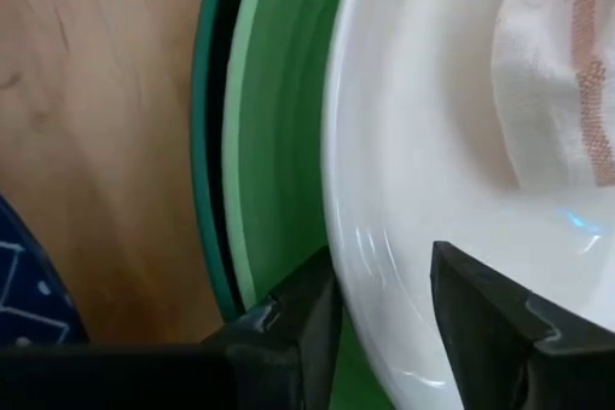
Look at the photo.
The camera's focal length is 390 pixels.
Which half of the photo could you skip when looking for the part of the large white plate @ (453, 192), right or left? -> Left.
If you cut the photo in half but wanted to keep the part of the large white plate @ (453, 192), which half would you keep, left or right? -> Right.
